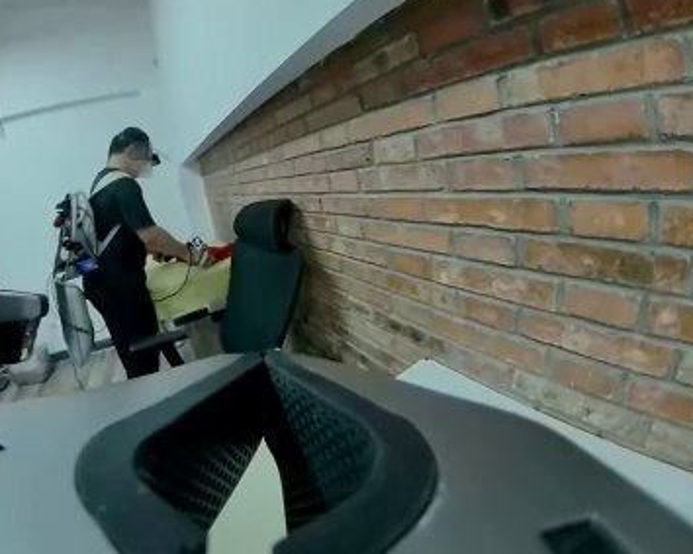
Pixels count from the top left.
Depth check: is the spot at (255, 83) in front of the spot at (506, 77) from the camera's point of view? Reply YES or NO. NO
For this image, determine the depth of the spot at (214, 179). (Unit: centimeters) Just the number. 180.1
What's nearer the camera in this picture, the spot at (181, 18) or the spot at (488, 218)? spot at (488, 218)
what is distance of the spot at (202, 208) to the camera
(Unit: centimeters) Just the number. 224.1
